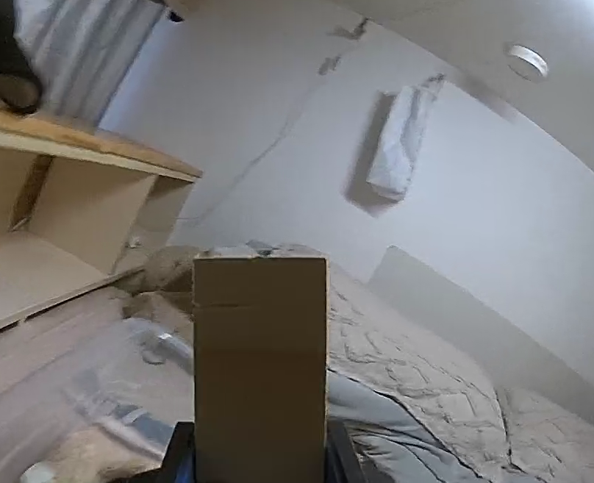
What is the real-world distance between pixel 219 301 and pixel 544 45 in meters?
1.080

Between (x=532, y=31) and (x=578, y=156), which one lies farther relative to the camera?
(x=578, y=156)

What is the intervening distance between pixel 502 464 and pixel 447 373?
25.3 centimetres

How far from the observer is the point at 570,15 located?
0.707m

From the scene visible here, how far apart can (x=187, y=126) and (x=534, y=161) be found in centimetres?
104.9

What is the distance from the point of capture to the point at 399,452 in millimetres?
790

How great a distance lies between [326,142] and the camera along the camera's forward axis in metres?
1.258

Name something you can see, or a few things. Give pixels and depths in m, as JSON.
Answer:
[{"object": "wooden block", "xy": [261, 442], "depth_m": 0.093}]

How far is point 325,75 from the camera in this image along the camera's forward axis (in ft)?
4.076

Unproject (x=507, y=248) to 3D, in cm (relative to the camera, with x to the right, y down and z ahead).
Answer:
(64.4, -0.1, 127.4)

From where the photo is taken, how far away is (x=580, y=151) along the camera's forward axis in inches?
47.01

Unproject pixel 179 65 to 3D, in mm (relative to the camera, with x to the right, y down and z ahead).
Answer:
(-335, -535, 1241)

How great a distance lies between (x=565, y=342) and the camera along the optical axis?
1.292 m

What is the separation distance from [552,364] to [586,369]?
163 mm

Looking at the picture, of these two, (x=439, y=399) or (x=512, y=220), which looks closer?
(x=439, y=399)

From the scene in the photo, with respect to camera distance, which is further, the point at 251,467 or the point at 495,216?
the point at 495,216

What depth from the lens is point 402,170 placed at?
115.0 centimetres

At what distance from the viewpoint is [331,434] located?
0.099 metres
